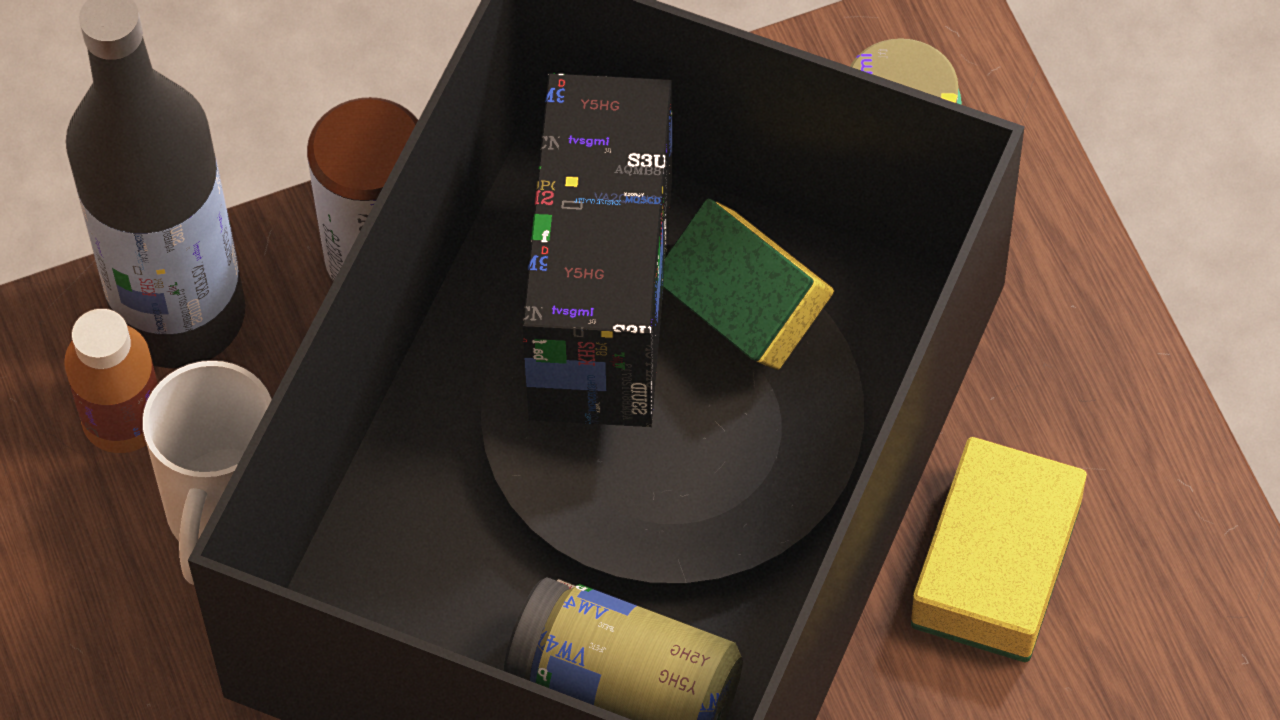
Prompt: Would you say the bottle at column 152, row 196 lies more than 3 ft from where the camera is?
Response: Yes

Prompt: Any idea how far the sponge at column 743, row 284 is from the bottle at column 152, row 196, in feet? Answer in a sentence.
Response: I get 1.1 ft.

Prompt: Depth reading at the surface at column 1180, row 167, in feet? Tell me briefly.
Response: Estimated at 11.2 ft.

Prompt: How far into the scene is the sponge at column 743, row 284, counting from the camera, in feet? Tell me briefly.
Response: 7.3 ft.

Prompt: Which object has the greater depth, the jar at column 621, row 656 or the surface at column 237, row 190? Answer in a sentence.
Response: The farther one is the surface at column 237, row 190.

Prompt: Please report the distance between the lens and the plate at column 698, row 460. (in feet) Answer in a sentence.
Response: It's roughly 7.3 ft from the lens.

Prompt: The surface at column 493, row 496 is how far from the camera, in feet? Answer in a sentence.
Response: I'd estimate 7.3 ft.

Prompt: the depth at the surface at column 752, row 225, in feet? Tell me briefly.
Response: Close to 7.4 ft.

